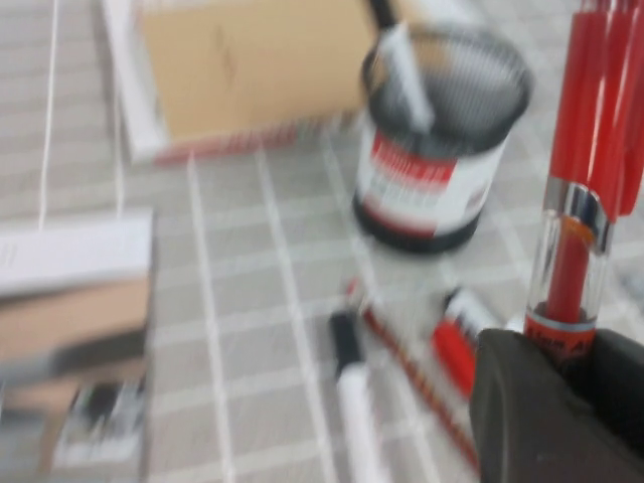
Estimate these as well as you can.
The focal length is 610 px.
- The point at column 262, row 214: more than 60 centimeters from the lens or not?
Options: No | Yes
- No
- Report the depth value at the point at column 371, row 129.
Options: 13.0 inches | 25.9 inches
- 13.0 inches
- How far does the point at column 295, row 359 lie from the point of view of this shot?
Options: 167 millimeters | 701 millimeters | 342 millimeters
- 342 millimeters
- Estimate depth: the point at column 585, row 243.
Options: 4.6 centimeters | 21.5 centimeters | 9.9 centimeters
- 9.9 centimeters
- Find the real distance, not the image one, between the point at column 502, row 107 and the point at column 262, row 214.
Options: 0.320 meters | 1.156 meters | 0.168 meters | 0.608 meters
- 0.168 meters
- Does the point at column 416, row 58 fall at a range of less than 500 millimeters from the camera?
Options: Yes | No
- Yes
